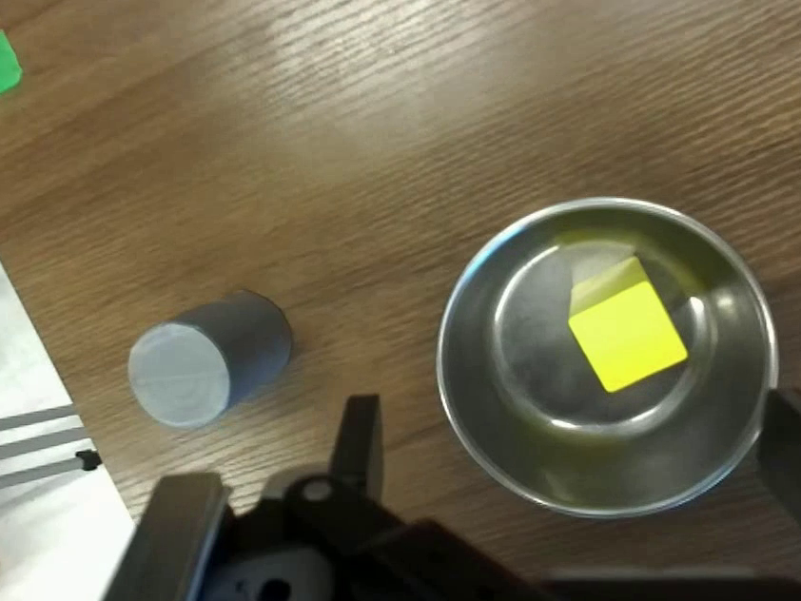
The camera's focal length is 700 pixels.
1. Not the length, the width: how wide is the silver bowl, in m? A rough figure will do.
0.12
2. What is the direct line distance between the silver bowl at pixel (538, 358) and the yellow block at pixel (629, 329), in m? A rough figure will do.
0.08
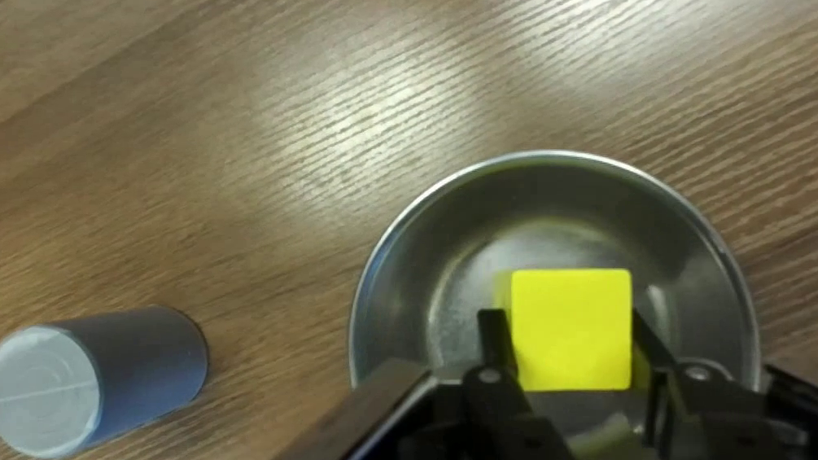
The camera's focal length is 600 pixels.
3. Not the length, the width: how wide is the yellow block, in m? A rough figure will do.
0.03
